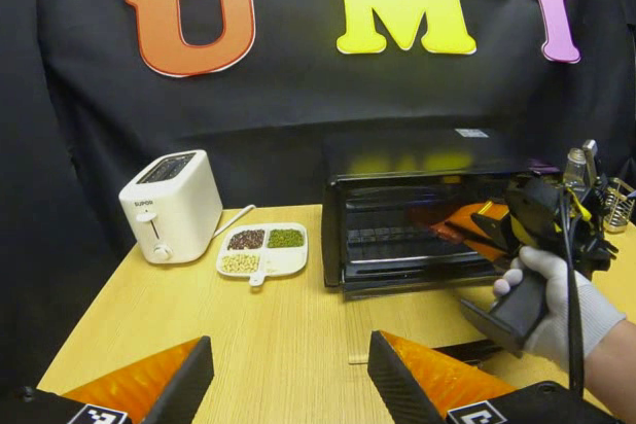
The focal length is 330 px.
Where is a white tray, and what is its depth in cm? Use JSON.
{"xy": [280, 261], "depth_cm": 51.2}
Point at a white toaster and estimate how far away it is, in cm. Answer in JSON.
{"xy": [170, 200], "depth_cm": 47.9}
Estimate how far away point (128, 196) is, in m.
0.470
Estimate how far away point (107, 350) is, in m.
0.356
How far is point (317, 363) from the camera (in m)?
0.346
